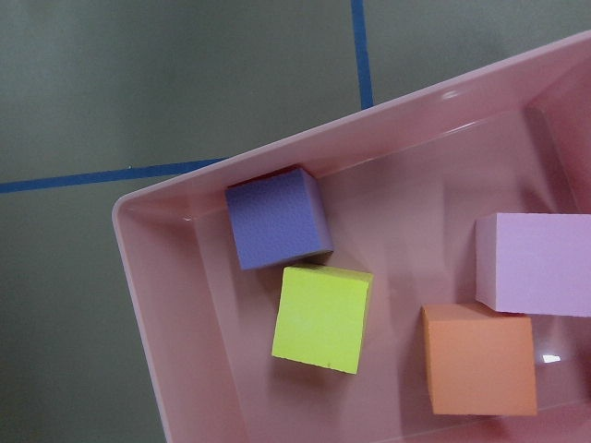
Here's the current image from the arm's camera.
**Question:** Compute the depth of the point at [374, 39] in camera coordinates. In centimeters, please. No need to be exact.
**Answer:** 36 centimeters

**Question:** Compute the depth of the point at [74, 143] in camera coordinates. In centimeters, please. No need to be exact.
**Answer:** 42 centimeters

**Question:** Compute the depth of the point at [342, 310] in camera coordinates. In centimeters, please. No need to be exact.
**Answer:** 28 centimeters

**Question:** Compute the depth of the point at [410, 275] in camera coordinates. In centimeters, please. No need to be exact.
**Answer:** 34 centimeters

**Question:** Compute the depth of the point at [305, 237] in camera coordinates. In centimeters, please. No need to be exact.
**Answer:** 31 centimeters

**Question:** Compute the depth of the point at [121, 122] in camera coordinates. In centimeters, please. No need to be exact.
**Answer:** 41 centimeters

